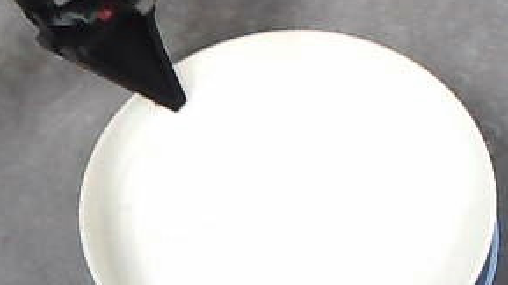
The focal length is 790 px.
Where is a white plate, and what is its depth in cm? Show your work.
Pixel: (287, 231)
Opposite edges: (79, 209), (494, 209)
Size in pixels = 494 − 79 = 415 px
Actual size ≈ 20.2 cm
Distance = focal length × actual size ÷ size in pixels = 790 × 20.2 ÷ 415 = 38.5 cm
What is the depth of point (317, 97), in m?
0.436
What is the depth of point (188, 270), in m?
0.412
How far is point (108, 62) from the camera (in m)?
0.415
